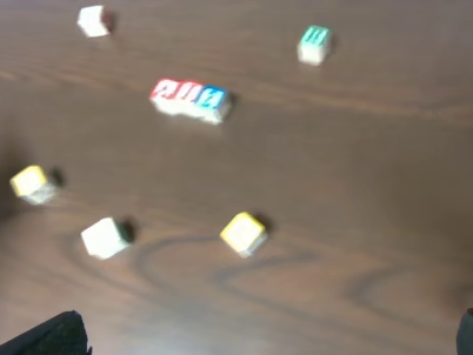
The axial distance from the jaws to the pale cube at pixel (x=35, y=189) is 340 mm.
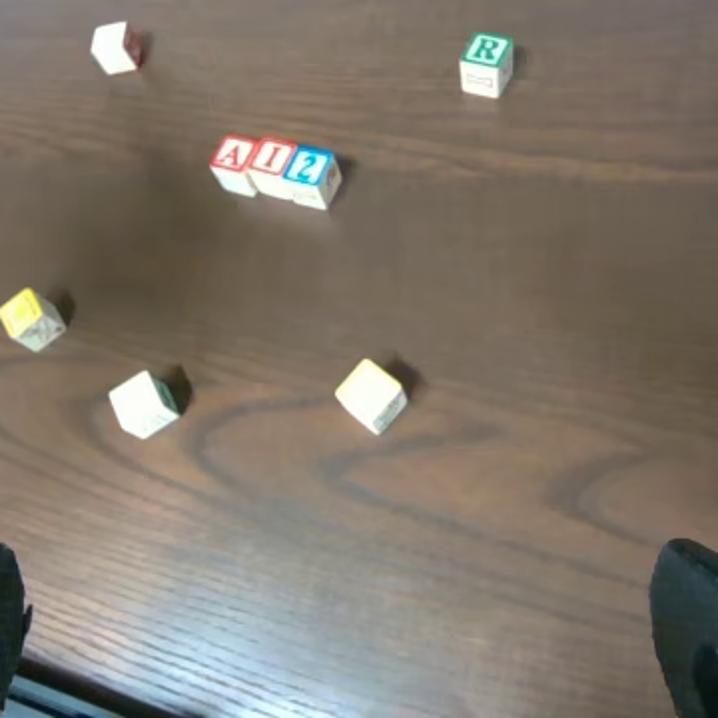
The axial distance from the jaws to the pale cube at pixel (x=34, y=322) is 367 mm.
